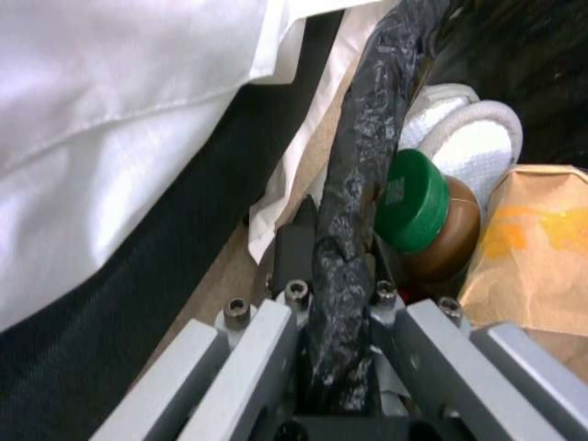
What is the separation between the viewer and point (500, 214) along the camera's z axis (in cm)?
15.0

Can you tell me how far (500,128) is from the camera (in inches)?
6.74

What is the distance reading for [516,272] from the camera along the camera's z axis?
0.445 feet

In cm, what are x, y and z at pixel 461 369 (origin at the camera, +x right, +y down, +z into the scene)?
(3.8, 2.5, 6.7)

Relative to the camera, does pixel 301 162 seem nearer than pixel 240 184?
No

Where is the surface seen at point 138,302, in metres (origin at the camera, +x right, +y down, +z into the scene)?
(-0.084, 0.034, 0.162)

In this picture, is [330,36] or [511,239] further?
[330,36]

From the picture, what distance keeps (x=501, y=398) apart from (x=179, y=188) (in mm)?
140

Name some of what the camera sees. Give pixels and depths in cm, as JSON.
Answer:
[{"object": "green-capped bottle", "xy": [422, 215], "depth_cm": 15.2}]

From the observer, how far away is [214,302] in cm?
45.4

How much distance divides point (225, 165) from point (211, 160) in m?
0.017

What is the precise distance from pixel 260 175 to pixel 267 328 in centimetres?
20.4

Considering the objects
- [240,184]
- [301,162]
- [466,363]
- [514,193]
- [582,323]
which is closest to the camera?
[466,363]

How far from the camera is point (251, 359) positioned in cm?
7.3

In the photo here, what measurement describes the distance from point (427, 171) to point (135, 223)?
0.140 metres

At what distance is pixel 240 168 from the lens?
208mm

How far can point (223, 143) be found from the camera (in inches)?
6.71

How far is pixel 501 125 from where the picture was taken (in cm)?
17.1
